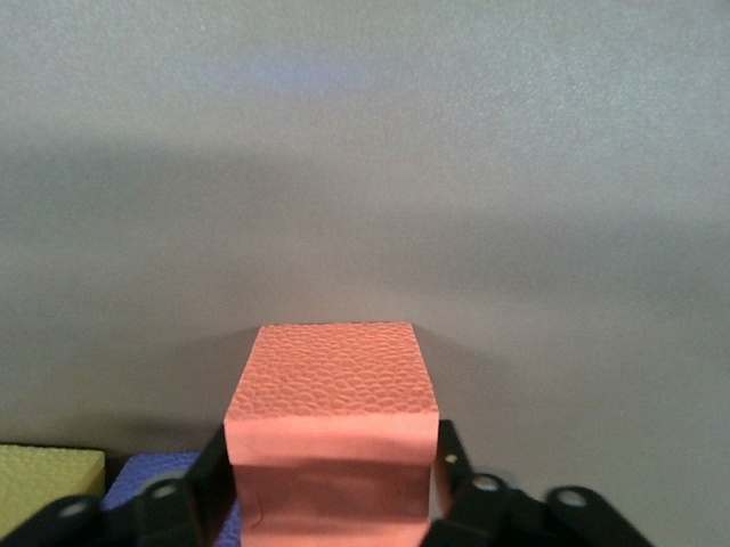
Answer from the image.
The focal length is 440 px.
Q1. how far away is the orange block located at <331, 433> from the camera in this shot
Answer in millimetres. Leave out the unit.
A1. 120

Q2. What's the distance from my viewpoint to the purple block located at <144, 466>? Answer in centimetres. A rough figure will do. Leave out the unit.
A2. 18

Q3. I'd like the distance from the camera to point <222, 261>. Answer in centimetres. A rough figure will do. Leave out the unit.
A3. 16

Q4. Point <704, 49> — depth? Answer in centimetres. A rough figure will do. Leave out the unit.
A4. 15

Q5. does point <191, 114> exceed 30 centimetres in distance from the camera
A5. no

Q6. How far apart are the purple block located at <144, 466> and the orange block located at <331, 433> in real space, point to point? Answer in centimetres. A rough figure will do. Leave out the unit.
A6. 11

